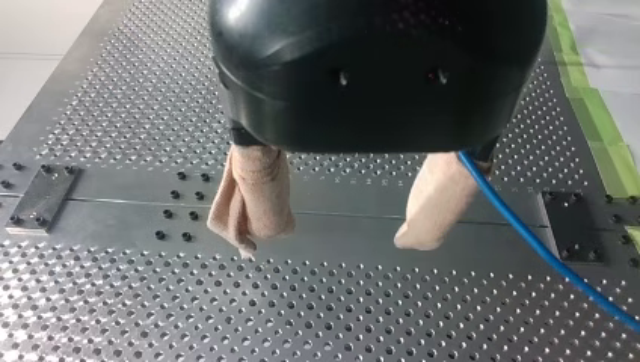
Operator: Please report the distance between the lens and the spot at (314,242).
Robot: 51.9cm
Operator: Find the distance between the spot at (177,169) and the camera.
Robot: 58.7cm
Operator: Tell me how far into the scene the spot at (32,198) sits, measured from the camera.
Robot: 55.0cm
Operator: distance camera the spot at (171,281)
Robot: 48.6cm
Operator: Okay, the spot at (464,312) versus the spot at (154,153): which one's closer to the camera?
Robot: The spot at (464,312)
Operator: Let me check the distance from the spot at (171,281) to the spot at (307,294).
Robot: 14.5cm
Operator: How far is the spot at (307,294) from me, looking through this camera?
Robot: 47.8cm
